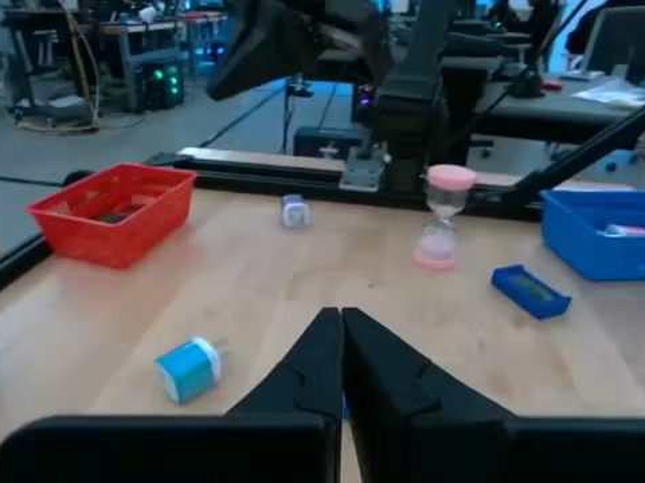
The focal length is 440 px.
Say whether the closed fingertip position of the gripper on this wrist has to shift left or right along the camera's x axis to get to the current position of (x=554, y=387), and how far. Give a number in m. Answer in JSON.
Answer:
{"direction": "right", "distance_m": 0.162}

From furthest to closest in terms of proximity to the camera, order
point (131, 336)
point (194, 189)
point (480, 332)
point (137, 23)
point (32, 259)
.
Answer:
point (137, 23) > point (194, 189) > point (32, 259) > point (480, 332) > point (131, 336)

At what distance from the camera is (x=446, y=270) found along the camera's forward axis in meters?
0.451

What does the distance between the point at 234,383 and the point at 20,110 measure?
4.390 meters

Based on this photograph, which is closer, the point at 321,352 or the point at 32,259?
the point at 321,352

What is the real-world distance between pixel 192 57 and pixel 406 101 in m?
5.190

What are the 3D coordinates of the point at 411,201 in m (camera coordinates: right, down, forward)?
(0.115, -0.051, 0.574)

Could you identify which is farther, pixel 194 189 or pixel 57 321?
pixel 194 189

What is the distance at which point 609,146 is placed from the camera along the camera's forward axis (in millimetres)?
512

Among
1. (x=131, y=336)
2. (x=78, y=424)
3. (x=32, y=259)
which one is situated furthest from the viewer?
(x=32, y=259)

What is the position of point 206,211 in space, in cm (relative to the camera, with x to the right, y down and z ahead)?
(-14.9, -3.9, 54.8)

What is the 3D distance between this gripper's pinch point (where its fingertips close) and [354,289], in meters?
0.306

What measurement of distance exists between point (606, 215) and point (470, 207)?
147mm

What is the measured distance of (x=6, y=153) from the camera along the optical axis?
3133 millimetres

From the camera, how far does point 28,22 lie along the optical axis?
3.404 m

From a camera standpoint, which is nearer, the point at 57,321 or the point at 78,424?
the point at 78,424

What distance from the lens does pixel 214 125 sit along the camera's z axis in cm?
392.4

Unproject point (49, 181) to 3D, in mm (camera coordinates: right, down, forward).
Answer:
(-1794, -393, 2734)

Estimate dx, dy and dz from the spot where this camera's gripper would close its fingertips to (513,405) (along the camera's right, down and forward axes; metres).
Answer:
(0.126, 0.092, 0.191)

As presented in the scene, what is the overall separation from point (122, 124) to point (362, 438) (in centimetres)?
436.1

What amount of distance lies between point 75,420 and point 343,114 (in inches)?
145.07

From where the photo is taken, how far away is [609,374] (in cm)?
33.2

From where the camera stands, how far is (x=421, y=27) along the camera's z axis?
534 mm

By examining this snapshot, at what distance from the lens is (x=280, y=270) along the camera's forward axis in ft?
1.432

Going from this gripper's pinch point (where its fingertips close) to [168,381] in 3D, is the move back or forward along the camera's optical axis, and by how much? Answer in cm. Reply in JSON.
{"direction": "forward", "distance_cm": 16.7}

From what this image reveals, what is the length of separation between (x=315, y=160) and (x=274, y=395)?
0.667 m

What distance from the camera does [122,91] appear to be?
13.650 feet
